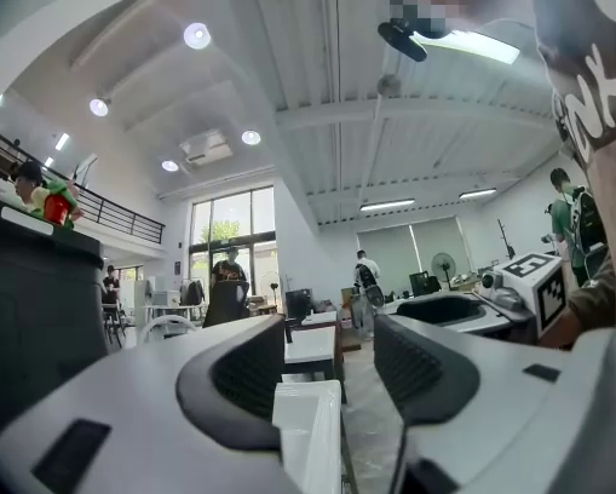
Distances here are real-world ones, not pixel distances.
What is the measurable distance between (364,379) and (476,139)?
12.912 ft

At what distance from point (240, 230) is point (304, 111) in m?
4.715

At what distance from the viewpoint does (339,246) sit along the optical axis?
5.075 metres

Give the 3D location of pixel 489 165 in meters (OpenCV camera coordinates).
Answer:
(3.887, -1.695, 2.582)

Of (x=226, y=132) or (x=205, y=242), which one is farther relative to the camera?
(x=205, y=242)

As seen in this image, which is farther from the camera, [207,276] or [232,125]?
[207,276]

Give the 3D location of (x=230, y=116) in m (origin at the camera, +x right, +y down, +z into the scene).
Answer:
(-2.296, -3.620, 4.297)

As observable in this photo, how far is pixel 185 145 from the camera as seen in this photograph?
4437 millimetres

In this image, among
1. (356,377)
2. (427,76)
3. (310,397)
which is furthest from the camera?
(356,377)

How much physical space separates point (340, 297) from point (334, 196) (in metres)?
2.792

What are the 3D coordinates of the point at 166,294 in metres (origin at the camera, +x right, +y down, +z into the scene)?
(-2.276, 0.800, 2.582)

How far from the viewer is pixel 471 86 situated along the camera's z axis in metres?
1.074

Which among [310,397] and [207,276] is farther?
[207,276]

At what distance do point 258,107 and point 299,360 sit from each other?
1.905 metres

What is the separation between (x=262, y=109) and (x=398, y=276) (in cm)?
507.2

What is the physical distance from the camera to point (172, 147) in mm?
4913

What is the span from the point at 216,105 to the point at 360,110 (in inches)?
182.46

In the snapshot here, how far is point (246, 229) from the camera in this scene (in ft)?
18.499

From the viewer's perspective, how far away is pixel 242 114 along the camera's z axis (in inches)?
162.86

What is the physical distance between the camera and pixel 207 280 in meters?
5.648

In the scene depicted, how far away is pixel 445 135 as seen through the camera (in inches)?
73.87

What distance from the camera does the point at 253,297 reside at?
489.4cm

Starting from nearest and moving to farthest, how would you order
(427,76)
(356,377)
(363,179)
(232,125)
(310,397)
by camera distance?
(310,397), (427,76), (356,377), (363,179), (232,125)
